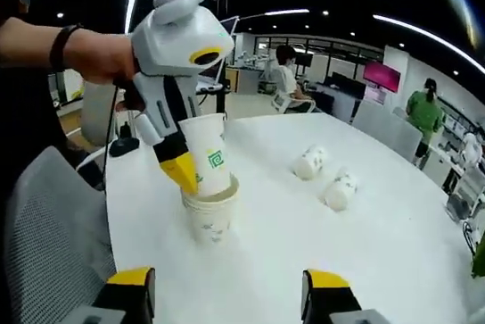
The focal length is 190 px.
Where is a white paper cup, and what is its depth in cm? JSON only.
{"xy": [203, 131], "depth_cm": 18.5}
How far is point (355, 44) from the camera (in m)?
3.045
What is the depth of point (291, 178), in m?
0.427
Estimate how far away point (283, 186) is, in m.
0.401
